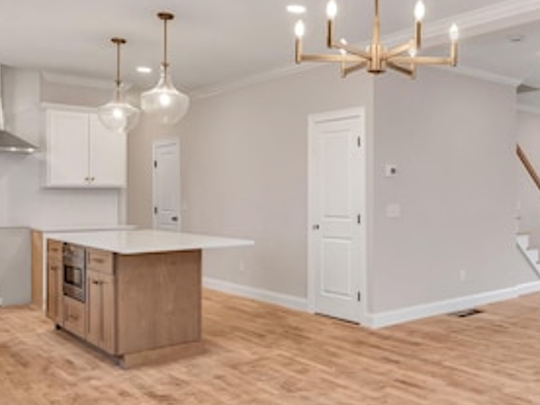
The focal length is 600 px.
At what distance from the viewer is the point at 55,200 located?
802cm

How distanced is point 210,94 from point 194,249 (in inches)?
148

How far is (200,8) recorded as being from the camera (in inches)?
198

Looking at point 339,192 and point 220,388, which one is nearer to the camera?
point 220,388

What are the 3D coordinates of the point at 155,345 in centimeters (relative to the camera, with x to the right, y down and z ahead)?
(-82, 109, 484)

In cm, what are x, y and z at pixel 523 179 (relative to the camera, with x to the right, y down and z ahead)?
(388, -38, 874)

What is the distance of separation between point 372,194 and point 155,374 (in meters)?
2.44

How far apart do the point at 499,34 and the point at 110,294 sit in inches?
142

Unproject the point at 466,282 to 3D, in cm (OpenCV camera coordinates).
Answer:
(215, 88, 632)

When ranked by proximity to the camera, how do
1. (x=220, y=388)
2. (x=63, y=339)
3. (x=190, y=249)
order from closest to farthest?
(x=220, y=388) → (x=190, y=249) → (x=63, y=339)

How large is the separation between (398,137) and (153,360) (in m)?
2.94

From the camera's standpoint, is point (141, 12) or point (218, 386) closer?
point (218, 386)

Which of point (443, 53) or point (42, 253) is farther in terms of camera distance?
point (42, 253)

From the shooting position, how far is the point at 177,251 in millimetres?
4889

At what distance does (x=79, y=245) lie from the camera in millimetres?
5339

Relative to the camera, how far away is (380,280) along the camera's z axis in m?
5.66

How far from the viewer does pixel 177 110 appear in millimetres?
4868

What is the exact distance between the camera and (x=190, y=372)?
14.9 ft

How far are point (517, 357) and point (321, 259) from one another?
8.05 feet

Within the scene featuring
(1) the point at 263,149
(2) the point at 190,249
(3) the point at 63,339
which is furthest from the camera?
(1) the point at 263,149

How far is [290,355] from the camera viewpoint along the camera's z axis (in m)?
4.86

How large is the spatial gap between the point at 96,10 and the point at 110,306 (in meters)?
2.33

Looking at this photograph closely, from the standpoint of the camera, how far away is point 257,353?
4950mm
